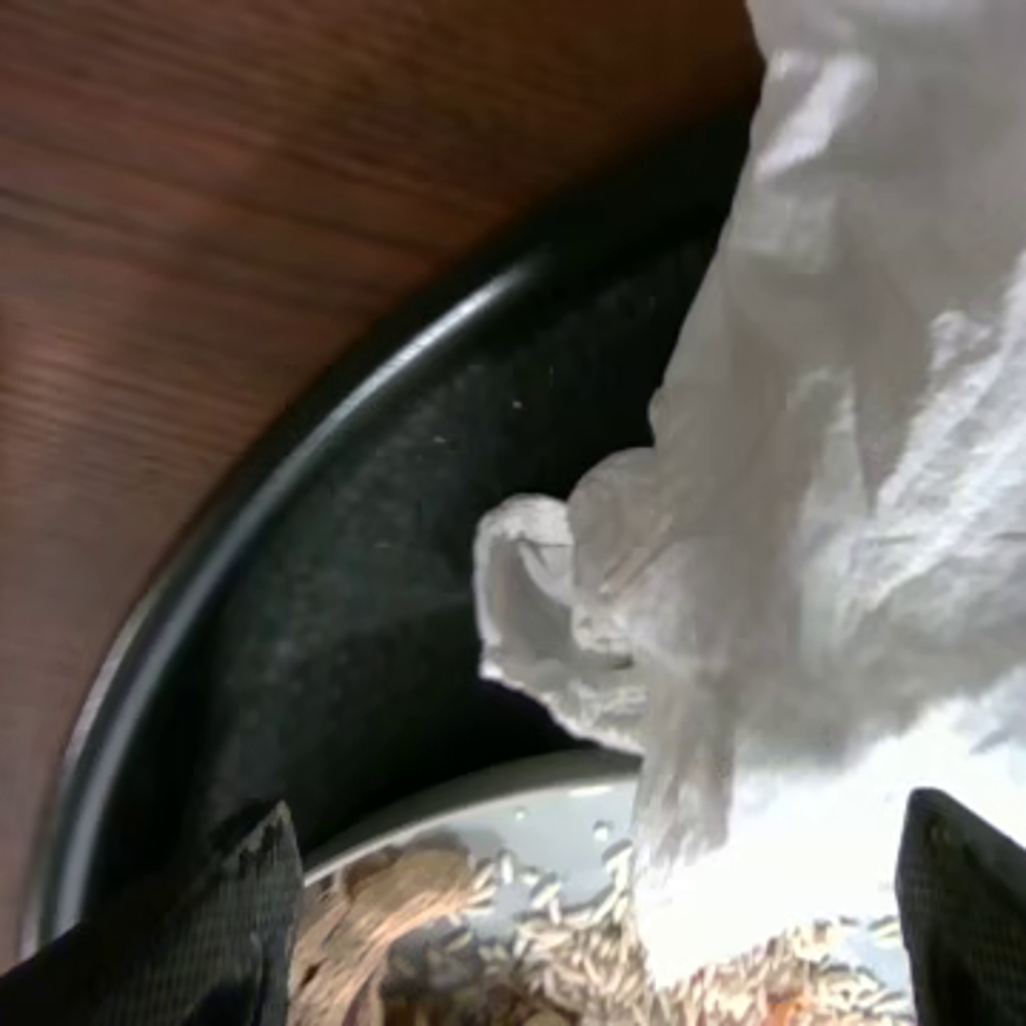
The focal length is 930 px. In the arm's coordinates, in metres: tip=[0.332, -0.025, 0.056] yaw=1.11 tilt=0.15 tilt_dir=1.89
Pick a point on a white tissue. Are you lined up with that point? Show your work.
White tissue: pixel (827, 599)
Spot straight below the gripper: (569, 649)
Offset right in the picture ≈ 0.026 m
Offset up in the picture ≈ 0.022 m
Picture right, in the arm's axes = (cos(yaw), sin(yaw)) = (cos(1.11), sin(1.11)) = (0.445, 0.896)
Picture up, in the arm's axes = (-sin(yaw), cos(yaw)) = (-0.896, 0.445)
Move = offset right * picture right + offset up * picture up = 0.026 * (0.445, 0.896) + 0.022 * (-0.896, 0.445) = (-0.008, 0.033) m
Target = tip + move = (0.332, -0.025) + (-0.008, 0.033) = (0.324, 0.008) m
Distance to move = sqrt((-0.008)^2 + 0.033^2) = 0.034 m
Lined up (within 0.02 m)? 0.034 >= 0.02, so no
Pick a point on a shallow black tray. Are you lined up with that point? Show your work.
Shallow black tray: pixel (292, 688)
Spot straight below the gripper: (569, 649)
Offset right in the picture ≈ -0.045 m
Offset up in the picture ≈ -0.016 m
Picture right, in the arm's axes = (cos(yaw), sin(yaw)) = (cos(1.11), sin(1.11)) = (0.445, 0.896)
Picture up, in the arm's axes = (-sin(yaw), cos(yaw)) = (-0.896, 0.445)
Move = offset right * picture right + offset up * picture up = -0.045 * (0.445, 0.896) + (-0.016) * (-0.896, 0.445) = (-0.006, -0.047) m
Target = tip + move = (0.332, -0.025) + (-0.006, -0.047) = (0.326, -0.072) m
Distance to move = sqrt((-0.006)^2 + (-0.047)^2) = 0.047 m
Lined up (within 0.02 m)? 0.047 >= 0.02, so no
